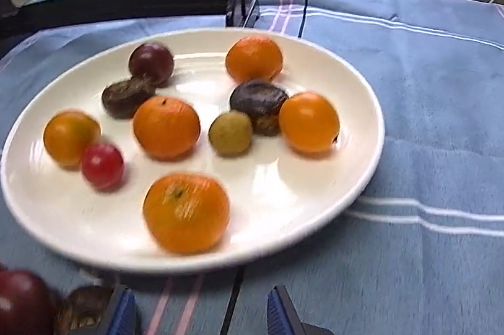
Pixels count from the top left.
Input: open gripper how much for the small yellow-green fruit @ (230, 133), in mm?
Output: 28
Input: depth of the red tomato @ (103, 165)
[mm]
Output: 223
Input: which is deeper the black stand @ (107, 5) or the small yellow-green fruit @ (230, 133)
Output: black stand
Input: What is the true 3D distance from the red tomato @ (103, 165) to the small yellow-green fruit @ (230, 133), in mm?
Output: 80
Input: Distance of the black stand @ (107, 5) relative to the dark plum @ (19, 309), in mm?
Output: 371
